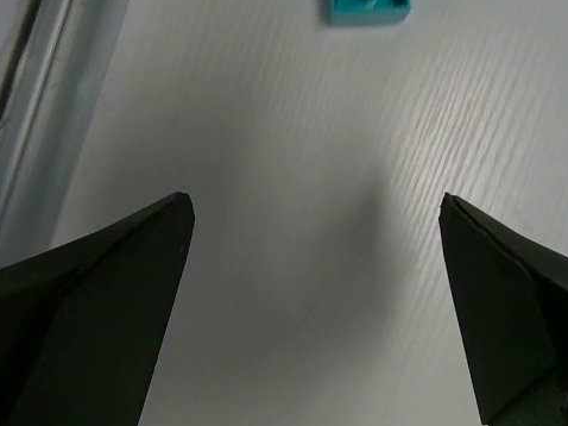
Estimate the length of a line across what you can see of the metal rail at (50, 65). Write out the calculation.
Physical span ≈ 3.9 cm
Edge pixels: (20, 56), (102, 82)
Span in the image = √((102 − 20)² + (82 − 56)²) = 86 px
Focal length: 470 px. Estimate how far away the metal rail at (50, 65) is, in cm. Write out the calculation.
Depth = focal length × physical span / span in the image = 470 × 3.9 / 86 = 21.3 cm
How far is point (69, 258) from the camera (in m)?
0.091
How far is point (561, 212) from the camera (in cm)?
20.7
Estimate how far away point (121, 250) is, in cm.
10.1
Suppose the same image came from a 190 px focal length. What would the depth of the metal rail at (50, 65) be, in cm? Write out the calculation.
Depth = focal length × physical span / span in the image = 190 × 3.9 / 86 = 8.6 cm
